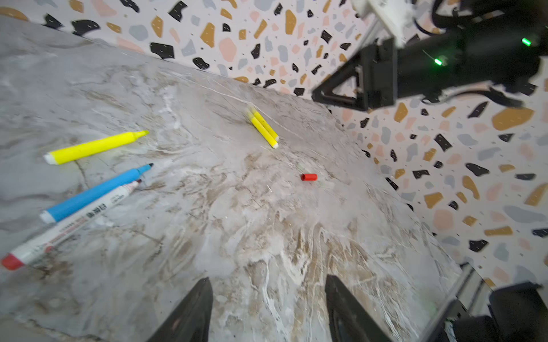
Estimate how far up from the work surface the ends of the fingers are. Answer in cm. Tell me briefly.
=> The tips are 16 centimeters up.
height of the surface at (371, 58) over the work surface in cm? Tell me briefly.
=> Its height is 24 centimeters.
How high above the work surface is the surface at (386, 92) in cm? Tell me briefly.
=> Its height is 23 centimeters.
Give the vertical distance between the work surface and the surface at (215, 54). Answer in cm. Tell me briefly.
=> It's 3 centimeters up.
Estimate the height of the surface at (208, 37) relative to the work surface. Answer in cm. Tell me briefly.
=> Its height is 7 centimeters.
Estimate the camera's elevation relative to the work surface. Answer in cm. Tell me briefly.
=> It's 26 centimeters up.
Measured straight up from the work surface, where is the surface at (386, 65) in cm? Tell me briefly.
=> It's 25 centimeters up.
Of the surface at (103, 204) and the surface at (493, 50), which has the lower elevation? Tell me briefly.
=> It's the surface at (103, 204).
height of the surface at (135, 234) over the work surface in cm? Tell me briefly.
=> Its height is 0 centimeters.
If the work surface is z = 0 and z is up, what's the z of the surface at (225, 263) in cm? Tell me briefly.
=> Its height is 0 centimeters.
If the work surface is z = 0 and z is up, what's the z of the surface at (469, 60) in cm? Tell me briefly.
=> Its height is 29 centimeters.
